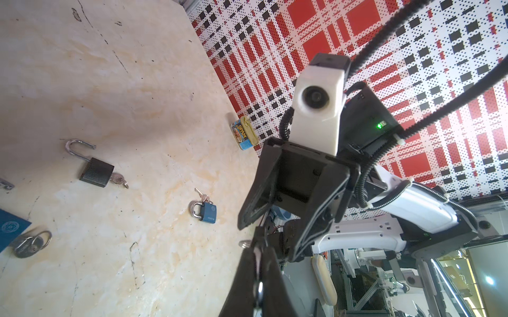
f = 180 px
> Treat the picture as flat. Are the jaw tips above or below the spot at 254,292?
above
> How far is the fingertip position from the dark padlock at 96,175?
26.4 centimetres
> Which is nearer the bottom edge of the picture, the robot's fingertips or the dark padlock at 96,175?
the robot's fingertips
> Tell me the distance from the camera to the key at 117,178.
26.9 centimetres
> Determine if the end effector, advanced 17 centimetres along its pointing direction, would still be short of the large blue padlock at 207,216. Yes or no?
yes
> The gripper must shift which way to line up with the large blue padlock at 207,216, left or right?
left
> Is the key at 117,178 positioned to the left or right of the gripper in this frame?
left
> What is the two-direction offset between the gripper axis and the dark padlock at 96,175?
21.6 centimetres to the left, 4.1 centimetres down
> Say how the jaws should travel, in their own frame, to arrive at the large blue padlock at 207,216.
10.2 centimetres to the left, 18.3 centimetres down, 22.2 centimetres forward
